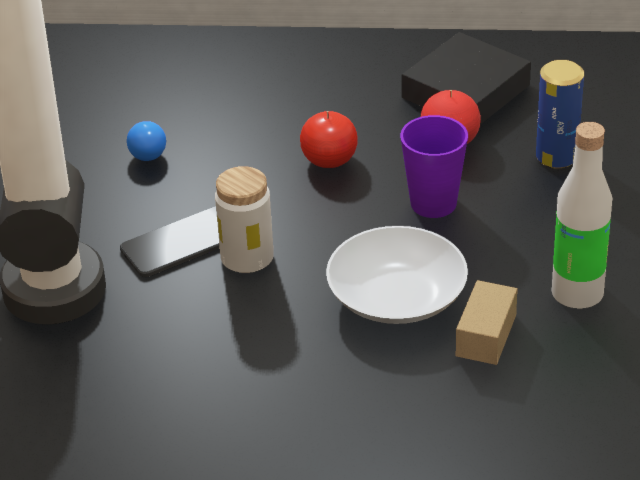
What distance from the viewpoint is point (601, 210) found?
6.336ft

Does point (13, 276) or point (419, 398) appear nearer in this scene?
point (419, 398)

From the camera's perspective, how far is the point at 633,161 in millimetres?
2224

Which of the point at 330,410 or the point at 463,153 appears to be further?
the point at 463,153

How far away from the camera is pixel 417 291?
6.704 ft

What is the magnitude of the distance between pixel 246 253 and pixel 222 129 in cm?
29.9

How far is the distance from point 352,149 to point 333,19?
1.778 feet

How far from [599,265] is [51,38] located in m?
0.911

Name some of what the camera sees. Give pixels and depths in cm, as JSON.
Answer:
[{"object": "phone", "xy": [173, 243], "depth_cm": 211.9}, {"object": "bottle", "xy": [582, 224], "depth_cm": 193.8}]

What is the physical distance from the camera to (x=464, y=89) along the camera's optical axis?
2.289m

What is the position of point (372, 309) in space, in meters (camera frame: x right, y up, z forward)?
(0.060, -0.080, 2.022)

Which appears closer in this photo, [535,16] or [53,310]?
[53,310]

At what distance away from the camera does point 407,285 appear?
2.052 m

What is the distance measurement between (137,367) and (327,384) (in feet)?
0.705

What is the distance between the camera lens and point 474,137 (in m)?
2.274

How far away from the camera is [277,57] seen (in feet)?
7.973

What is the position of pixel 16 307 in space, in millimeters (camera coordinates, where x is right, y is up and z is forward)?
(-348, -77, 2022)

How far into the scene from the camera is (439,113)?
2.213m
